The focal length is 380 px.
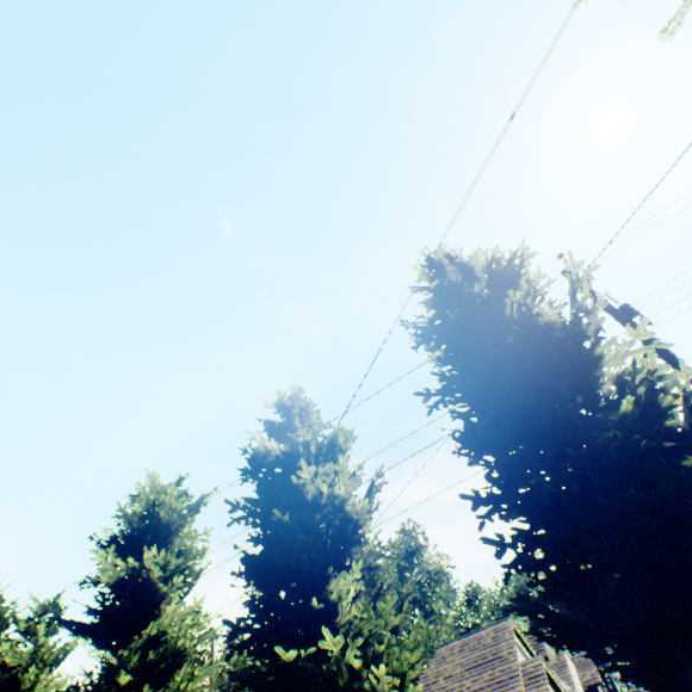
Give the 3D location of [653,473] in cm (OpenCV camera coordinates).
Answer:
(381, 157, 465)

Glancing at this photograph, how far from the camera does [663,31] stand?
45.0 feet

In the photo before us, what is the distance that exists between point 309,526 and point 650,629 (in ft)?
16.7

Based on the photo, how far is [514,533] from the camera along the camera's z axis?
21.5ft

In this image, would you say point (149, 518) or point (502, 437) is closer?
point (502, 437)

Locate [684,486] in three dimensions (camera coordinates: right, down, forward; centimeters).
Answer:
(400, 166, 442)

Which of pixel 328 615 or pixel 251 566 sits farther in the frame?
pixel 251 566

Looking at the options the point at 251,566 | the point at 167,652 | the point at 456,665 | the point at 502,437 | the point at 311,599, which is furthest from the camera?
the point at 456,665

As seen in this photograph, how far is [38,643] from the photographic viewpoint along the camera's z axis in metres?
12.1

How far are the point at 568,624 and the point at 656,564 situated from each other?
1.45 metres

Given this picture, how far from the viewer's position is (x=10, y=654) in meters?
11.2

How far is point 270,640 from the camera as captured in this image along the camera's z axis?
665cm

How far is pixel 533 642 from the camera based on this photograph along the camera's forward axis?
2958 centimetres

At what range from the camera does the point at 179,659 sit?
351 inches

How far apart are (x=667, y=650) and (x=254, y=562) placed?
624 cm

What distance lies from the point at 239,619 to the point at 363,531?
2.75 m

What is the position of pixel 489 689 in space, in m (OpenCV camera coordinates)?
(8.27, 19.67, 21.41)

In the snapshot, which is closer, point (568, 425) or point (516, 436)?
point (568, 425)

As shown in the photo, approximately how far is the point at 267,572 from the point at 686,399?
7.41 metres

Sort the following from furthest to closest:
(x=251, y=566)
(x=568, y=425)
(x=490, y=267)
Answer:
(x=490, y=267)
(x=251, y=566)
(x=568, y=425)

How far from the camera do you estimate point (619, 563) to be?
4228 mm

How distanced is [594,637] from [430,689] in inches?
1058

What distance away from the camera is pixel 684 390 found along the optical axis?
519 centimetres
